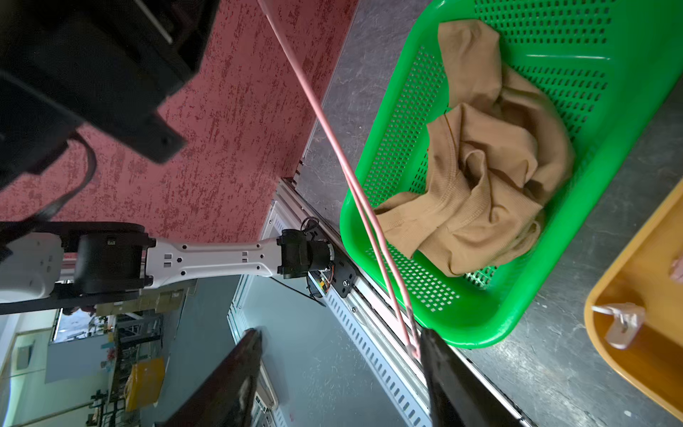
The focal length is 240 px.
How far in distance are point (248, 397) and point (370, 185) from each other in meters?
0.345

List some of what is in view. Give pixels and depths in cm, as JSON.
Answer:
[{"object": "white clothespin", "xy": [621, 325], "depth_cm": 21.6}]

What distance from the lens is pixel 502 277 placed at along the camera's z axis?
0.309 metres

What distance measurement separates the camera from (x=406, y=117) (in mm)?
385

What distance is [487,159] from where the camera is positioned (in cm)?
28.1

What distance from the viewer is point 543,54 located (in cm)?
30.3

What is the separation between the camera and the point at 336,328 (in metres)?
0.528

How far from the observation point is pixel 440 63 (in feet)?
1.223

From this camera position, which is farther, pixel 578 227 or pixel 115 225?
pixel 115 225

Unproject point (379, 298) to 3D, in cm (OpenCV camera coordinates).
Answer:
(8.1, 16.1, 46.2)

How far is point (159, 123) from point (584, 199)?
30.3 cm

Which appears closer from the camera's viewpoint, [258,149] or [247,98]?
[247,98]

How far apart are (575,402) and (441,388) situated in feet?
1.083

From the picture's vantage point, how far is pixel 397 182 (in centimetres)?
42.7

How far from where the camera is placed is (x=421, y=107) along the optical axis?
1.282ft

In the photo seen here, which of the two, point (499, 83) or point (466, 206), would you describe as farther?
point (499, 83)

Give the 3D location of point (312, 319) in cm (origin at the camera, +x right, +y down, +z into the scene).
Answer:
(-6.1, 25.4, 59.1)

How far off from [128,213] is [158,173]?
0.388 feet
